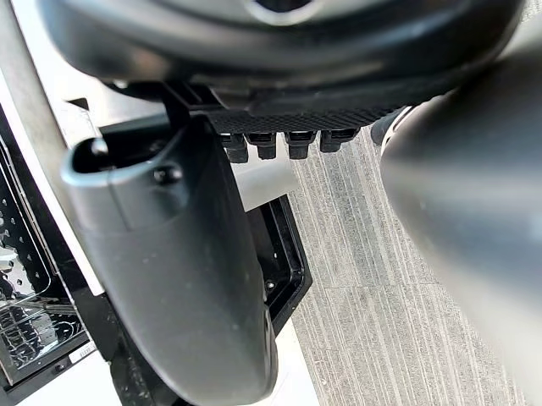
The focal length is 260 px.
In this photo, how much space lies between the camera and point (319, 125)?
90mm

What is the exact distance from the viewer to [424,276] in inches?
24.12

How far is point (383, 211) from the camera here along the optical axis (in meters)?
0.617

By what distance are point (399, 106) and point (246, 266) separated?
0.054m

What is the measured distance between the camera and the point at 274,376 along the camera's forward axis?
0.272ft

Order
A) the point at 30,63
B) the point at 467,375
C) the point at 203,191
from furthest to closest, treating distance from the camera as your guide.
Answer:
the point at 467,375 → the point at 30,63 → the point at 203,191

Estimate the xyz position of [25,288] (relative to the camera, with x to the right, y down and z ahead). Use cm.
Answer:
(-33.4, 11.1, 33.6)

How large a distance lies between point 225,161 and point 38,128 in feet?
0.294

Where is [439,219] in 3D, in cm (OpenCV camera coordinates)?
(4.7, 0.4, 7.3)

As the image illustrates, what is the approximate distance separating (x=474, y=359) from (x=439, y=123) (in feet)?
2.598

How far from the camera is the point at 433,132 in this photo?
74 mm

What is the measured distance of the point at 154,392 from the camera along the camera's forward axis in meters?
0.127

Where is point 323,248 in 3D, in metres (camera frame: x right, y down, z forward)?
(0.135, 0.117, 0.712)

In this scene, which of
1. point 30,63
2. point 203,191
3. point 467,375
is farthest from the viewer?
point 467,375

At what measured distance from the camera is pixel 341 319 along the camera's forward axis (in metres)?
0.750

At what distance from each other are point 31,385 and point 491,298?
47.8 cm

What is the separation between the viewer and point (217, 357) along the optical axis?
0.062 meters

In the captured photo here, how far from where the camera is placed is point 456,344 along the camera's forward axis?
24.40 inches

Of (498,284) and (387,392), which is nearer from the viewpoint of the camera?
(498,284)

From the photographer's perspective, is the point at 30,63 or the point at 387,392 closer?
the point at 30,63

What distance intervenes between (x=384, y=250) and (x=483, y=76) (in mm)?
638

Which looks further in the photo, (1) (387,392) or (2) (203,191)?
(1) (387,392)

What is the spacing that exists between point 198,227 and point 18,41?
0.399 feet
